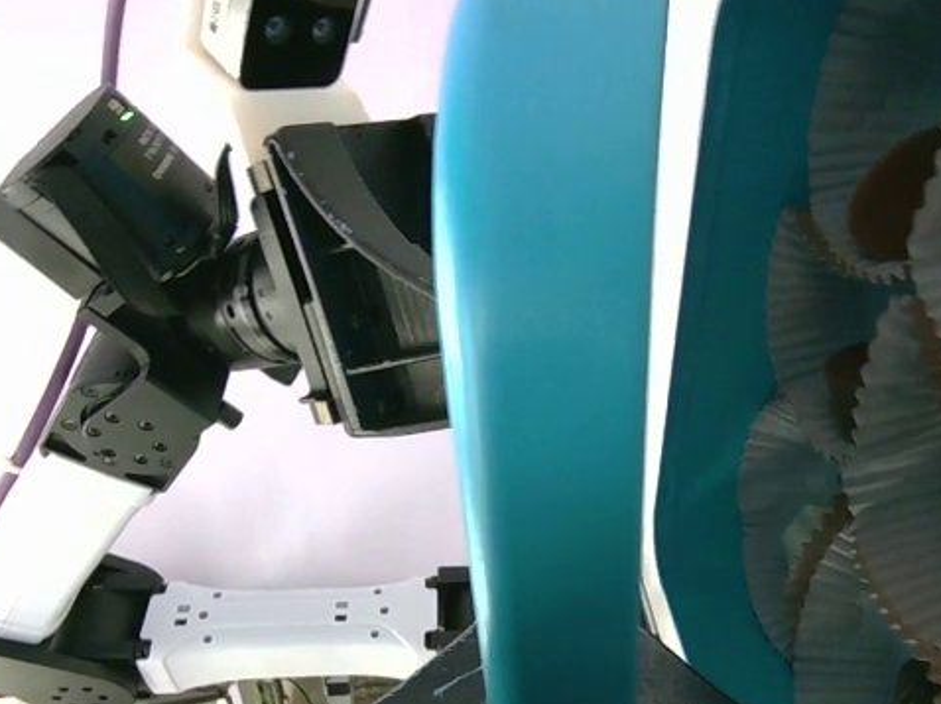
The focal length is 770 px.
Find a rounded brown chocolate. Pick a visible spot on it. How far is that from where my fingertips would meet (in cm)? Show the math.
Where the fingertips would meet: at (559, 575), depth ≈ 14.9 cm
Rounded brown chocolate: at (884, 201), depth ≈ 17.1 cm
Ahead = object depth − fingertip depth = 17.1 − 14.9 = 2.2 cm
Right of the fingertips ≈ 7.3 cm
Down from the fingertips ≈ -8.0 cm
Straight-line distance = √(ahead² + right² + down²) = √(2.2² + 7.3² + (-8.0)²) = 11.1 cm
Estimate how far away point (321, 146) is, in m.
0.238
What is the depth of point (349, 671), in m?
0.537
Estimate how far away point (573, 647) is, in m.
0.062
